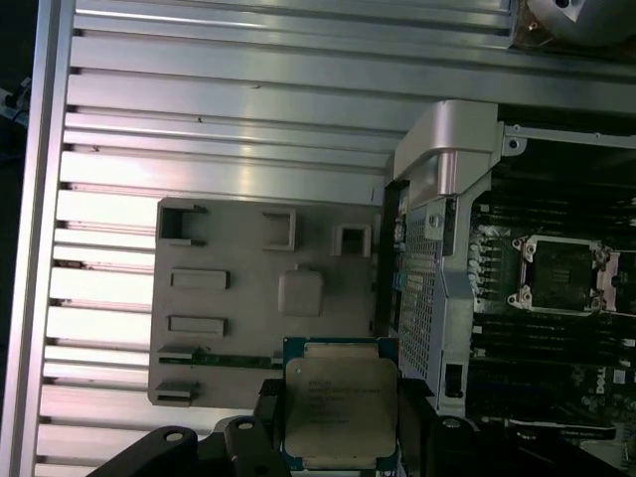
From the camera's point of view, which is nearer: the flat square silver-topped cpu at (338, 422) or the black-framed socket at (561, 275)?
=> Should be the flat square silver-topped cpu.
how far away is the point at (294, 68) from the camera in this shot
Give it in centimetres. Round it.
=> I'd estimate 40 centimetres.
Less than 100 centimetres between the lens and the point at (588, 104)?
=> Yes
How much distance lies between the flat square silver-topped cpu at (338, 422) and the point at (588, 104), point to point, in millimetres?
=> They're about 441 millimetres apart.
